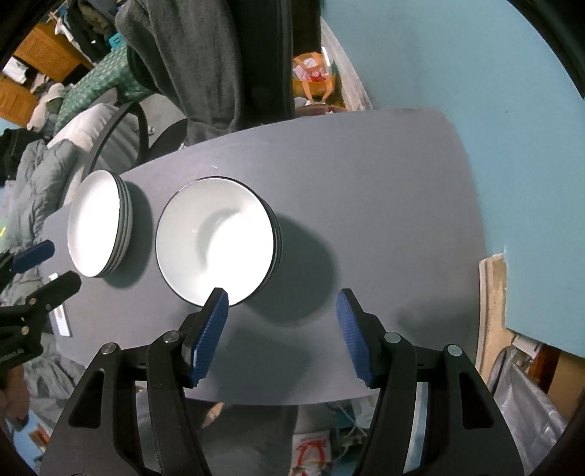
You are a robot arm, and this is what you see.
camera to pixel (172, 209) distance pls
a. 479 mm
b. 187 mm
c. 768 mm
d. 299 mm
b.
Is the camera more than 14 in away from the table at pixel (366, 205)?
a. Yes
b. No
b.
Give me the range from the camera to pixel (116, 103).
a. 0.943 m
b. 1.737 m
a.
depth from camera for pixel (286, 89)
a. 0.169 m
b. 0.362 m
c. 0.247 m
c.
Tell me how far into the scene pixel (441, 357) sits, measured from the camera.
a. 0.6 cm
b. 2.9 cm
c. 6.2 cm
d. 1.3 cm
c.
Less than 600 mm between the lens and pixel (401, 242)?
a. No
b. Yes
b.
